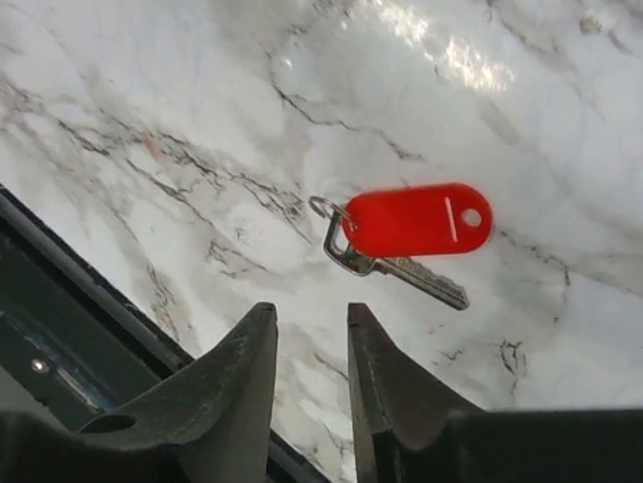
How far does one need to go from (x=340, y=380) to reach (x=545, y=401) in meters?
0.08

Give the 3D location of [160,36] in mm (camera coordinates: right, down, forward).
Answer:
(-56, -72, 198)

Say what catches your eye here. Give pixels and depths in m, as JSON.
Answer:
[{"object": "red-headed key", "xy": [416, 223], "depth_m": 0.175}]

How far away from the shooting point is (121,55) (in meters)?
0.21

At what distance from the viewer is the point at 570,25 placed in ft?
0.43

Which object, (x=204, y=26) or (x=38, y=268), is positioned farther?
(x=38, y=268)

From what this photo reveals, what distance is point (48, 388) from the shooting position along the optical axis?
1.219 feet

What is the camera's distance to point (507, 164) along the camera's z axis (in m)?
0.15

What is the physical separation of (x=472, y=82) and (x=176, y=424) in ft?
0.39

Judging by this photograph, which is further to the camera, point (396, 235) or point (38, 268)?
point (38, 268)

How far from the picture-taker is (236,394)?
0.09 metres

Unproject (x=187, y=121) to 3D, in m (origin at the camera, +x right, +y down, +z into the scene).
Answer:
(-0.049, -0.044, 0.209)

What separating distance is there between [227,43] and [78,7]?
0.07 m

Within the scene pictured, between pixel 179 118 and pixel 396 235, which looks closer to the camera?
pixel 396 235

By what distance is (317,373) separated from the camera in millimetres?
234

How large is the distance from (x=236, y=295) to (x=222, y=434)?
0.519ft

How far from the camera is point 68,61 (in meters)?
0.23

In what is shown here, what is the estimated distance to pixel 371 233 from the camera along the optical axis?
18.5 cm
